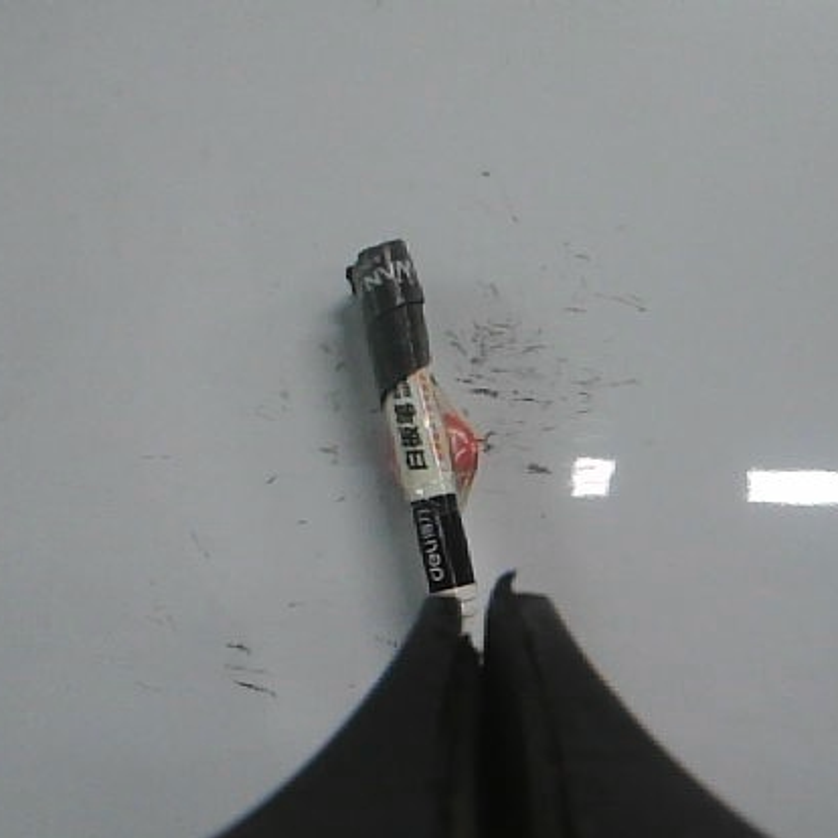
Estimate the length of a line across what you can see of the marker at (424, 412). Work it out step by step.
Physical size ≈ 11.4 cm
Edges: (381, 243), (475, 606)
Size in pixels = √((475 - 381)² + (606 - 243)²) = 375 px
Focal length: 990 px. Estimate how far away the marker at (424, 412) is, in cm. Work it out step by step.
Depth = focal length × physical size / size in pixels = 990 × 11.4 / 375 = 30.1 cm
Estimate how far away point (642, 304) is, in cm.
33.0
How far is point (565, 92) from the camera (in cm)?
33.6
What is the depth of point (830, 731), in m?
0.317
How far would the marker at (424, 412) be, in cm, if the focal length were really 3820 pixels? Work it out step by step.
Depth = focal length × physical size / size in pixels = 3820 × 11.4 / 375 = 116.1 cm
